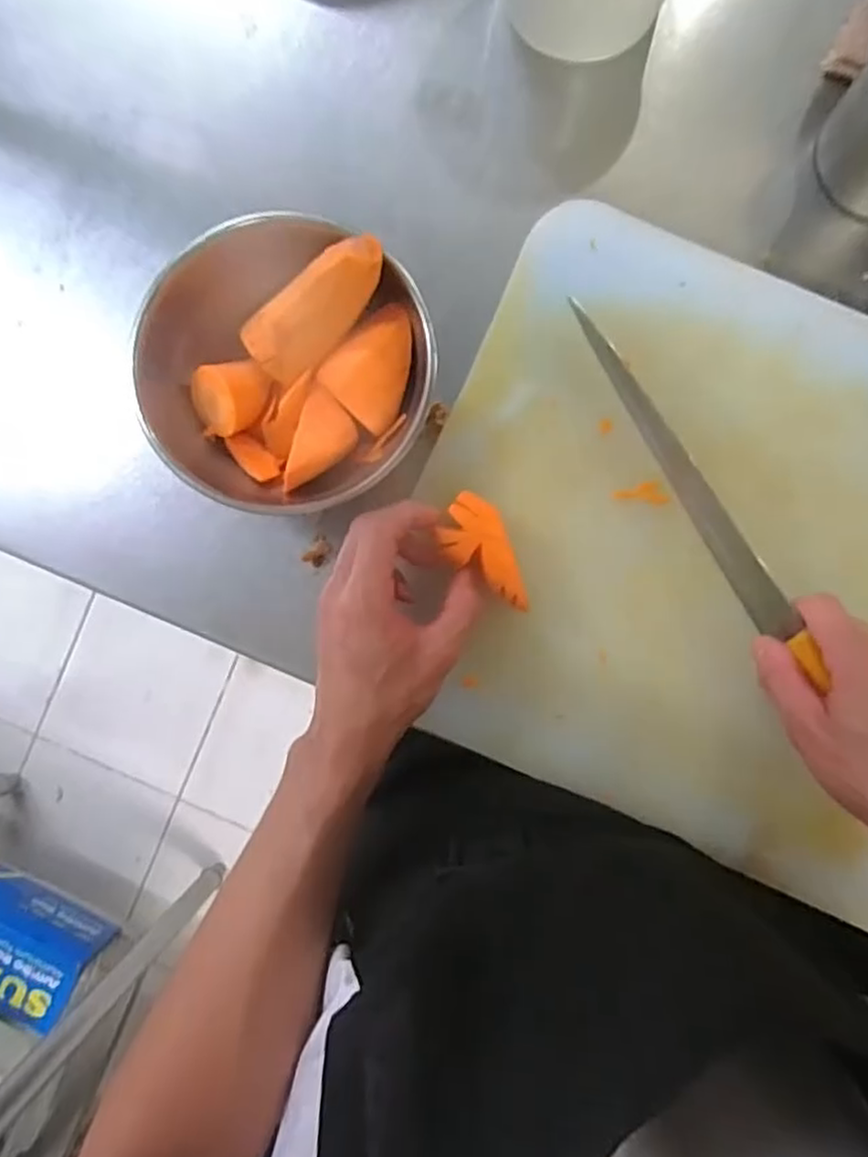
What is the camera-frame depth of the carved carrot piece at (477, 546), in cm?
39.6
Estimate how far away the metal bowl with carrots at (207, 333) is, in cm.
42.4
